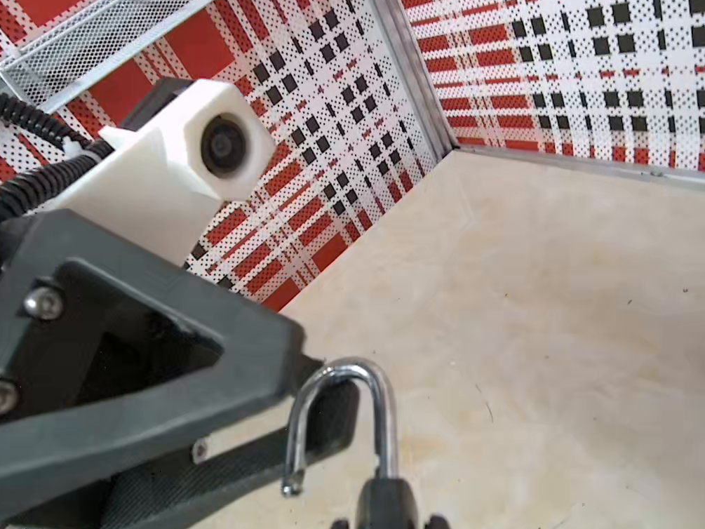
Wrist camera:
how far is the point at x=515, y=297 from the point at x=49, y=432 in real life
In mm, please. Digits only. 499
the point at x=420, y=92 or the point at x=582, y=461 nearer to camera point at x=582, y=461
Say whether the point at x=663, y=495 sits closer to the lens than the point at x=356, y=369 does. No.
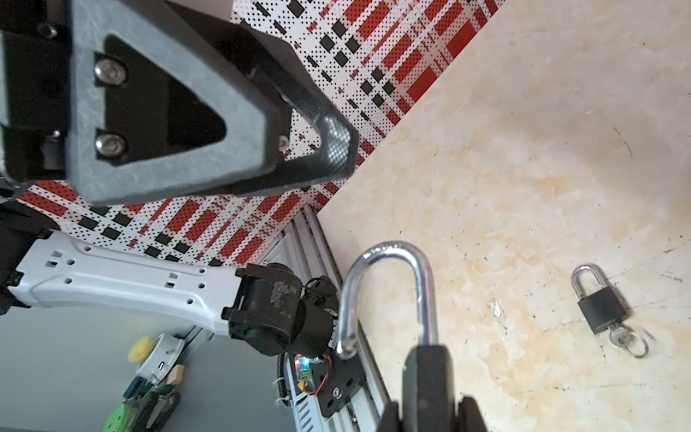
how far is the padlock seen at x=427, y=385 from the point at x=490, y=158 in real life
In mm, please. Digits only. 449
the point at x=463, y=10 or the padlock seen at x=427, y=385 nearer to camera padlock seen at x=427, y=385
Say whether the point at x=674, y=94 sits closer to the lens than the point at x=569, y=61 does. Yes.
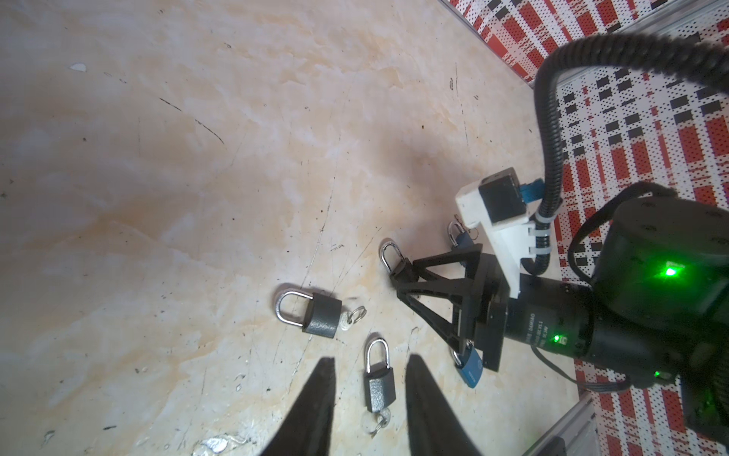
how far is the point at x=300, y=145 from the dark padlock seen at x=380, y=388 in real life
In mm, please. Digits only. 233
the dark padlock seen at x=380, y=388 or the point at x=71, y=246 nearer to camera point at x=71, y=246
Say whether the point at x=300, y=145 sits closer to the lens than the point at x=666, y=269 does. No.
